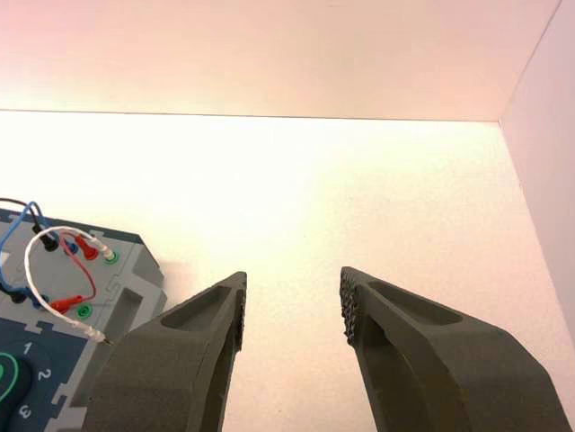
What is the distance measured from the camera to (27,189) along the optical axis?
1.740 feet

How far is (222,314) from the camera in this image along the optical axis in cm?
9.9

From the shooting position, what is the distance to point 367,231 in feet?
1.580

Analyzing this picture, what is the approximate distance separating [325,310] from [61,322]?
0.261 meters

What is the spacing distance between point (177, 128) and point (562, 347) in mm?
564

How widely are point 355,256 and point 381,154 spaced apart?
0.172 m

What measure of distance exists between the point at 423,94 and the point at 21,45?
1.907ft

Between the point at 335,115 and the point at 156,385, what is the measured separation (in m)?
0.563

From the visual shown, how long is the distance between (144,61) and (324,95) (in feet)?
0.868

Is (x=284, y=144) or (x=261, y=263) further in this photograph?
(x=284, y=144)

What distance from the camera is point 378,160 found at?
54.5 centimetres

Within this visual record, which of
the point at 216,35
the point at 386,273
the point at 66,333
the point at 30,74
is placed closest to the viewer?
the point at 66,333

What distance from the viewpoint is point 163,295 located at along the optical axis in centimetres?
35.4

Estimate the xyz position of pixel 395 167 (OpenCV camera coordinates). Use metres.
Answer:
(0.150, -0.067, 0.538)

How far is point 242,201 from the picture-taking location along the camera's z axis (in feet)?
1.677

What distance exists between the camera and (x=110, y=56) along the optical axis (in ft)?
1.748

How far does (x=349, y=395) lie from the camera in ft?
1.238

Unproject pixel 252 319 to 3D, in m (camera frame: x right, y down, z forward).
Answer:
(-0.038, 0.115, 0.421)

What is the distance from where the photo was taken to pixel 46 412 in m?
0.293

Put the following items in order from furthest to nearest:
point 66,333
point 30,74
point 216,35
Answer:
1. point 30,74
2. point 216,35
3. point 66,333

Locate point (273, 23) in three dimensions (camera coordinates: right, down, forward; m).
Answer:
(-0.018, -0.243, 0.480)

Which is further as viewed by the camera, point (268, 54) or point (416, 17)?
point (268, 54)

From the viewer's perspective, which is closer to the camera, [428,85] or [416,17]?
[416,17]
